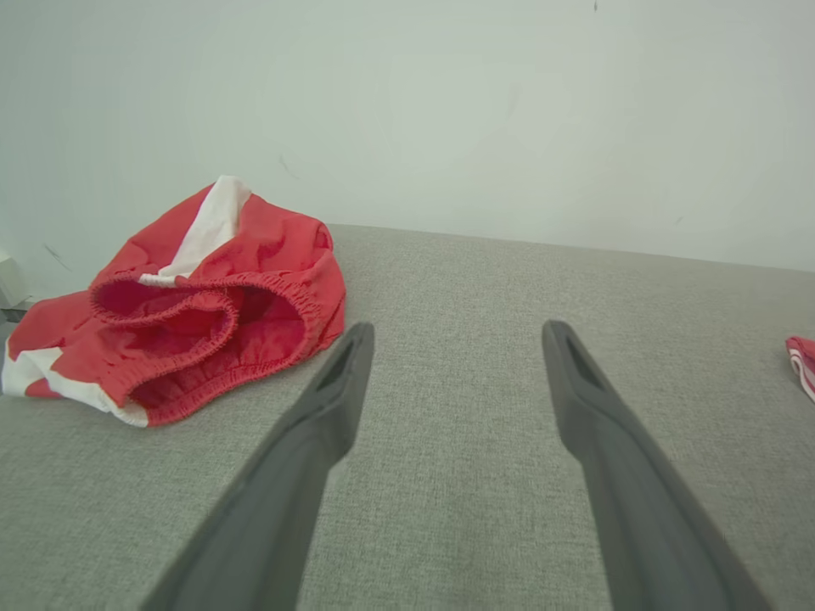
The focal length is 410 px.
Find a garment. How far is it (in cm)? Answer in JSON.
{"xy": [209, 308], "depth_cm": 22.8}
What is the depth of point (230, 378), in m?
0.23
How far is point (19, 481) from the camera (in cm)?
19.5
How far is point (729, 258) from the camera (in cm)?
61.9
